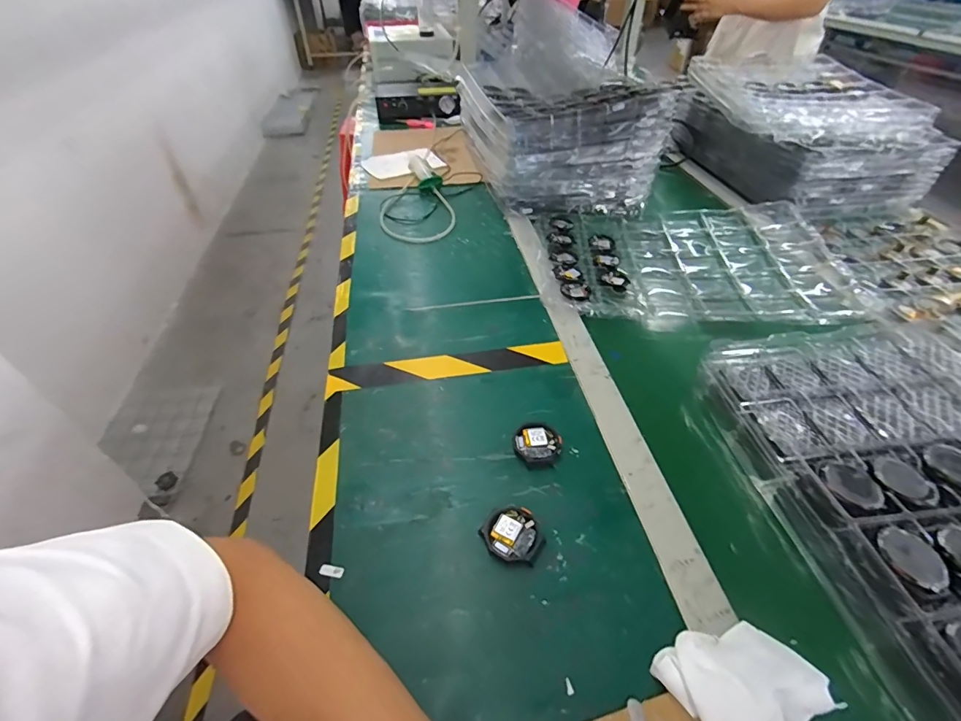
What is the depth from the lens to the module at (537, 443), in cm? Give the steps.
Edges: (512, 445), (562, 445)
Actual size across the line of sight: about 5.2 cm
Apparent size = 562 - 512 = 50 px
Focal length: about 440 px
Distance from the camera = focal length * actual size / apparent size = 440 * 5.2 / 50 = 45.8 cm
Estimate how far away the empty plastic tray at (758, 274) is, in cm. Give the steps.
Edges: (631, 284), (848, 277)
Actual size across the line of sight: about 34.3 cm
Apparent size = sqrt((848 - 631)^2 + (284 - 277)^2) = 217 px
Distance from the camera = focal length * actual size / apparent size = 440 * 34.3 / 217 = 69.5 cm
